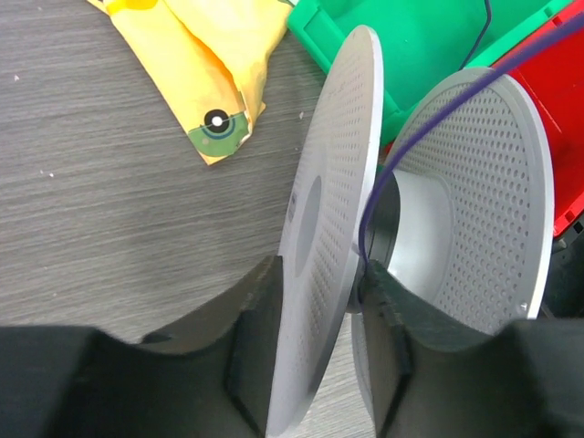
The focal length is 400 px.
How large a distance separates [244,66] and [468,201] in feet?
0.595

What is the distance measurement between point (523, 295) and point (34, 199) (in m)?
0.304

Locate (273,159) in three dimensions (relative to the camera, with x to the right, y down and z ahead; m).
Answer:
(-0.014, -0.047, 0.313)

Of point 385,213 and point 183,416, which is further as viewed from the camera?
point 385,213

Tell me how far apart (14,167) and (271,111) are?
184mm

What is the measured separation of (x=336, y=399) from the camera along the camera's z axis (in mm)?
302

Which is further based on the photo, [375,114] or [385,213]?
[385,213]

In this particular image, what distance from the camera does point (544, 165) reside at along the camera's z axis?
124 millimetres

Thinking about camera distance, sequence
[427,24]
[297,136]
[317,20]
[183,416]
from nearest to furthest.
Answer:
1. [183,416]
2. [317,20]
3. [297,136]
4. [427,24]

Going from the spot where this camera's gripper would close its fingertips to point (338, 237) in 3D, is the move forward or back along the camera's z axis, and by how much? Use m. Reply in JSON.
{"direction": "back", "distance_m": 0.024}

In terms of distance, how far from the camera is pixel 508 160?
14.1 cm

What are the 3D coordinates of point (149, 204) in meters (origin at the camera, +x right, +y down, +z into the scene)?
(-0.103, -0.010, 0.297)

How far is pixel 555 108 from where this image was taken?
338mm

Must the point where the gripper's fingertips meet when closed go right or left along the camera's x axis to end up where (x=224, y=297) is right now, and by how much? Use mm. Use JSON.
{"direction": "left", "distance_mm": 28}

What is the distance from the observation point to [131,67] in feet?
0.998

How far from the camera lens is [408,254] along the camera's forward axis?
0.173 metres

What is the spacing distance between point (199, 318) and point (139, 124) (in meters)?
0.249

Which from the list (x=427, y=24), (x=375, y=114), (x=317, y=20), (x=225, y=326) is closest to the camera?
(x=225, y=326)

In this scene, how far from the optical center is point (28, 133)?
0.953 ft

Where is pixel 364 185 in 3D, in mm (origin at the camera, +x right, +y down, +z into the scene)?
(21, -10, 112)

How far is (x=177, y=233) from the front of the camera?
0.977 ft

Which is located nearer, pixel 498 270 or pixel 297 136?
pixel 498 270

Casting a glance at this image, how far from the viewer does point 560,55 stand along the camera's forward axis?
304 mm

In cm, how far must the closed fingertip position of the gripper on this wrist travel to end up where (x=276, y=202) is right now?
16.6

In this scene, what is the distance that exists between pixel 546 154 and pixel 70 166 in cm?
29.4

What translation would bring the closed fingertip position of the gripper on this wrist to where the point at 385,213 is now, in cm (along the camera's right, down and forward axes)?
(3.2, -2.1, 2.8)

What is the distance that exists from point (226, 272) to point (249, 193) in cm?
6.2
